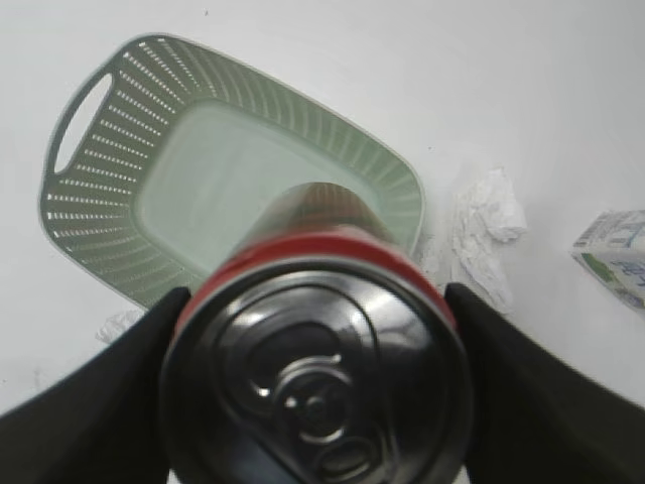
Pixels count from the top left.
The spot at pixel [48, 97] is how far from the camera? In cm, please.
38.8 centimeters
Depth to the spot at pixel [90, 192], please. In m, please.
0.334 meters
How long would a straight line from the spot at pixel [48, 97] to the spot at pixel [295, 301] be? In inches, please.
15.0 inches
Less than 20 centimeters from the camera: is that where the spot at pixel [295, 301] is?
Yes
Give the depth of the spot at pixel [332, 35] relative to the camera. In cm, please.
37.2 centimeters
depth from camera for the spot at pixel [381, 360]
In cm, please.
9.1 centimeters
